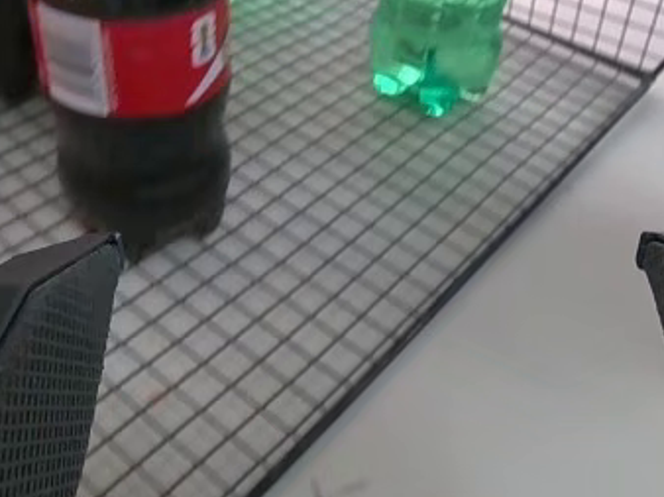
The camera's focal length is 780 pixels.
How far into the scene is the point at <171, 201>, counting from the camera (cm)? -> 25.8 centimeters
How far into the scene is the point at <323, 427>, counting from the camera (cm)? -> 23.5 centimeters
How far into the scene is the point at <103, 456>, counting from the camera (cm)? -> 22.2 centimeters
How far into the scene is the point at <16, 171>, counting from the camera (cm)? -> 30.0 centimeters
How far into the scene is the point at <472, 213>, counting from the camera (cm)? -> 30.7 centimeters
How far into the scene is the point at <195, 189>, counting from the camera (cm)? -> 26.1 centimeters
